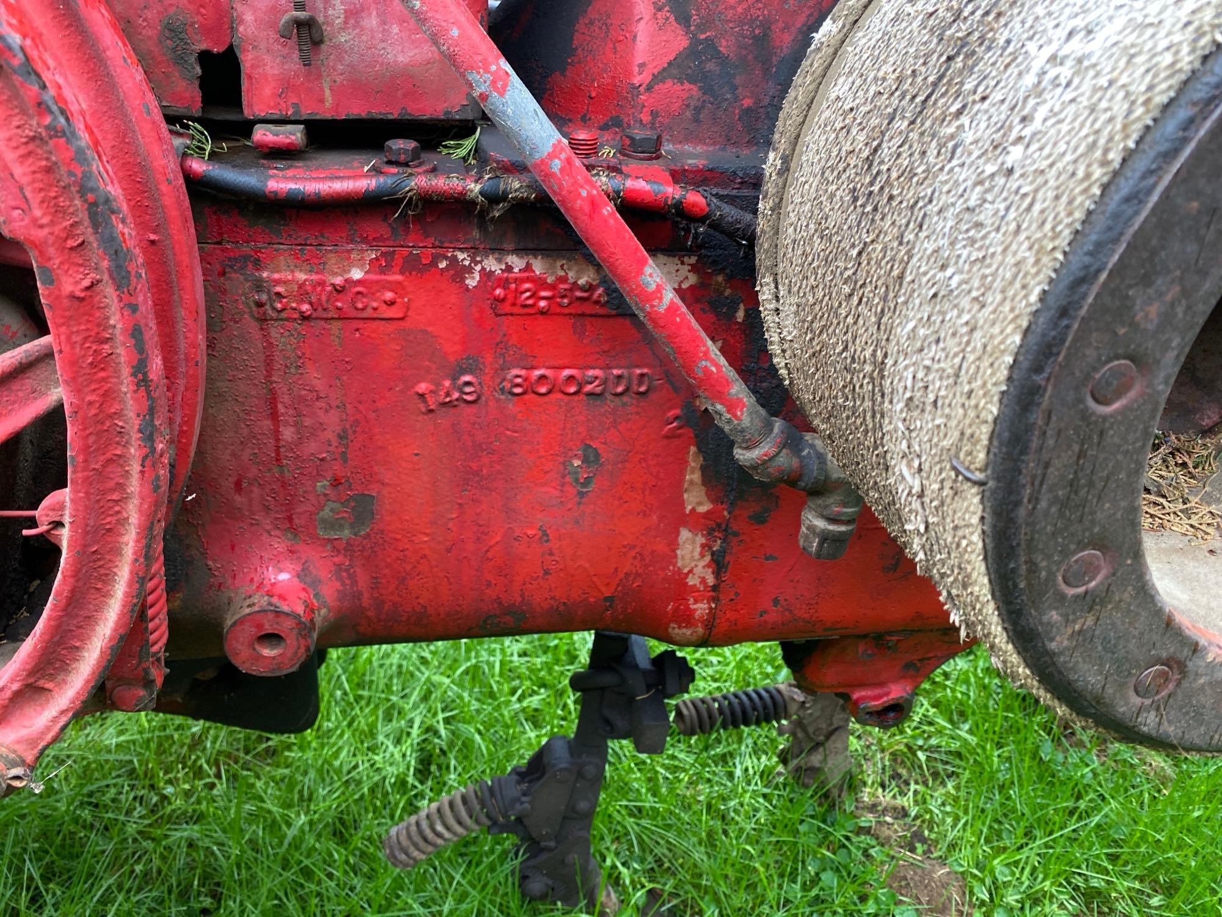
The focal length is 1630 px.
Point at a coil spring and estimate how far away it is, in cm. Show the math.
Location: (440, 825)
Opposite edges: (386, 857), (491, 793)
Apparent span = √((491 - 386)² + (857 - 793)²) = 123 px
Actual span ≈ 11.1 cm
Distance = focal length · actual span / apparent span = 1630 · 11.1 / 123 = 147.1 cm
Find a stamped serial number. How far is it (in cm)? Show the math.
Location: (536, 384)
Opposite edges: (414, 391), (651, 376)
Apparent span = √((651 - 414)² + (391 - 376)²) = 237 px
Actual span ≈ 16.2 cm
Distance = focal length · actual span / apparent span = 1630 · 16.2 / 237 = 111.4 cm
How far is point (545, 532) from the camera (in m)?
1.15
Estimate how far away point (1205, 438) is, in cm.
115.6
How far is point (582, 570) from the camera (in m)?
1.17
